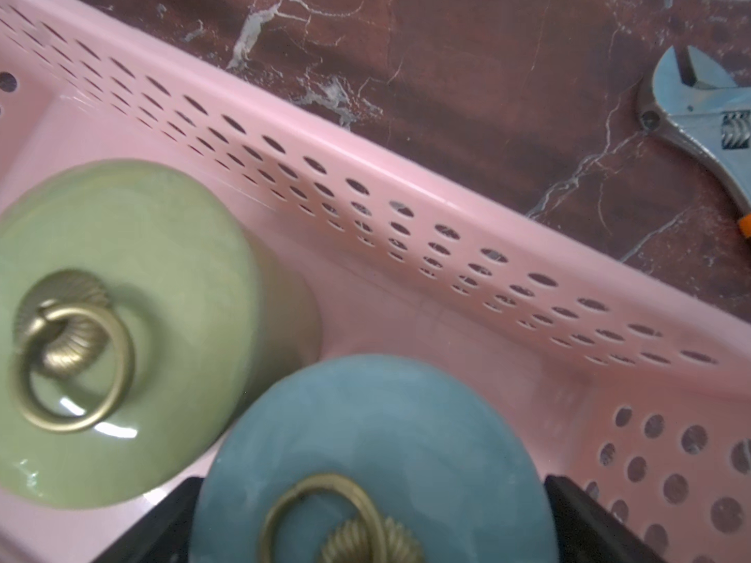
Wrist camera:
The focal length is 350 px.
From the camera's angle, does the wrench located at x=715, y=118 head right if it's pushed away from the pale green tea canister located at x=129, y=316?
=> yes
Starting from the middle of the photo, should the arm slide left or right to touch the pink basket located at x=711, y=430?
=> right
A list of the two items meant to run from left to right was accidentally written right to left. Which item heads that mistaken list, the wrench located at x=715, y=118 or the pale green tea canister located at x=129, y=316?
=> the wrench
